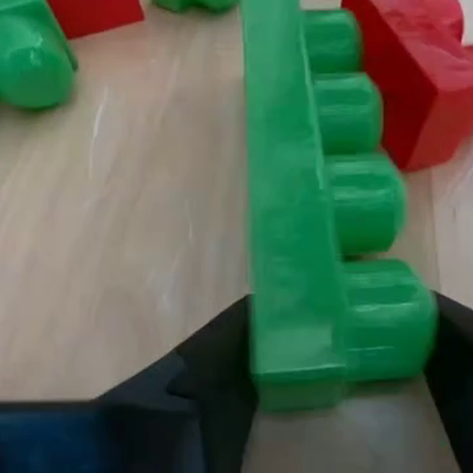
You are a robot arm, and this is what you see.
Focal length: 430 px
> What horizontal direction, left or right, takes the long green block seen at column 343, row 313 to the red block seen at column 446, row 80 in this picture?
right
> Up or down in the image: which way must the red block seen at column 446, row 80 move to reach the long green block seen at column 343, row 313?
down
